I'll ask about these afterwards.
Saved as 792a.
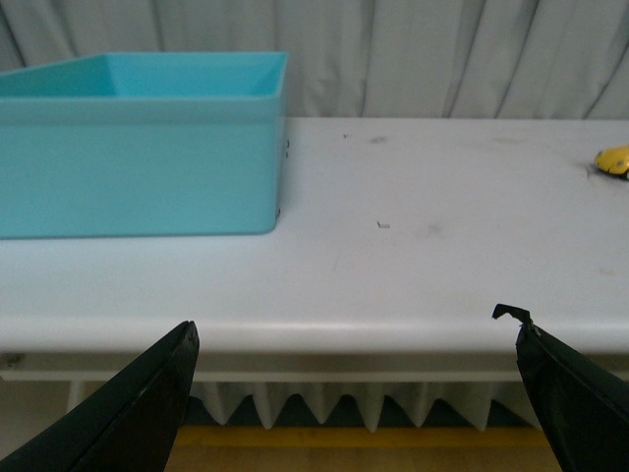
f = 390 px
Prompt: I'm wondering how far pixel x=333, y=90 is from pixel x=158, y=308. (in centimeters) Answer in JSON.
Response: {"value_cm": 46.0}

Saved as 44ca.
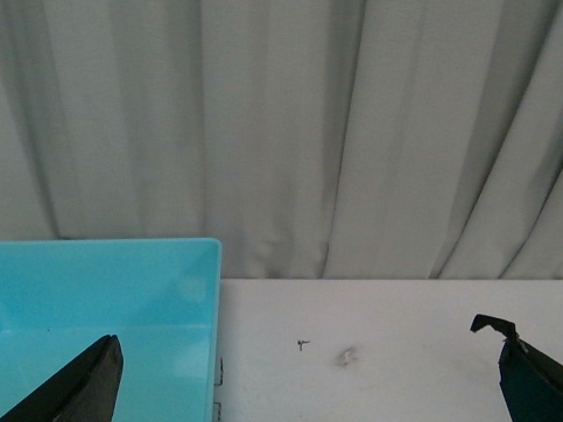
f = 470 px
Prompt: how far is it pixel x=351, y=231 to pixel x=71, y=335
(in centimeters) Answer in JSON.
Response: {"value_cm": 31.2}

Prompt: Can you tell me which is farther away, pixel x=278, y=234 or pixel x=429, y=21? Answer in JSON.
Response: {"value": "pixel x=278, y=234"}

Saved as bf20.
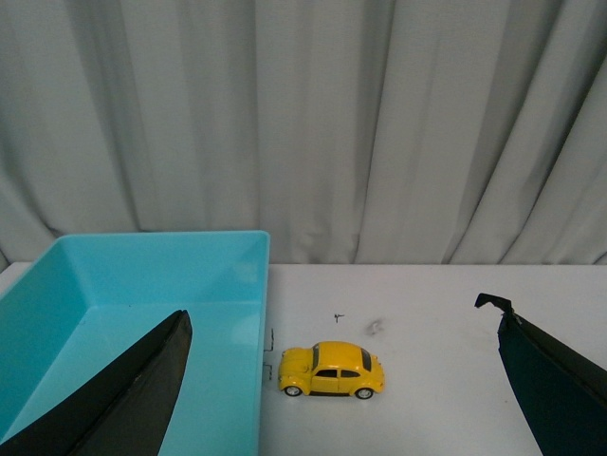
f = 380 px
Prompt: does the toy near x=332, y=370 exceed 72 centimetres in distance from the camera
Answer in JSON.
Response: {"value": false}

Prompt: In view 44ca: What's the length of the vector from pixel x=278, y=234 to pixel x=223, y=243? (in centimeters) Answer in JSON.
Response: {"value_cm": 6.1}

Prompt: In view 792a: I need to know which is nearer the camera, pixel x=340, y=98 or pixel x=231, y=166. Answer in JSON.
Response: {"value": "pixel x=231, y=166"}

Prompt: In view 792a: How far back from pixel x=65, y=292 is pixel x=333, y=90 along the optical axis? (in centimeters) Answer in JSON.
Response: {"value_cm": 32.6}

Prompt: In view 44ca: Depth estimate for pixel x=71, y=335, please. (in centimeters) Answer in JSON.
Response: {"value_cm": 45.4}

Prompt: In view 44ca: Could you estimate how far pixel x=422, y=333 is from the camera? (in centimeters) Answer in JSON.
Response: {"value_cm": 48.8}

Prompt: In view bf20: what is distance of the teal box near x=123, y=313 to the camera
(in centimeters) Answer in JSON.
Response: {"value_cm": 46.5}

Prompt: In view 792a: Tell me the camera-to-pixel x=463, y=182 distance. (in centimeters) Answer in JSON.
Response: {"value_cm": 46.9}

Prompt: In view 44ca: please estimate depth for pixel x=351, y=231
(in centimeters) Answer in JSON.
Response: {"value_cm": 51.1}

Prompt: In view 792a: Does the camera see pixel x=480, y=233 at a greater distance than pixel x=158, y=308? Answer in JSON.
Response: {"value": true}

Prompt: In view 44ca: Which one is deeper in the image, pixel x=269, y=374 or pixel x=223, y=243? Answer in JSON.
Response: {"value": "pixel x=223, y=243"}

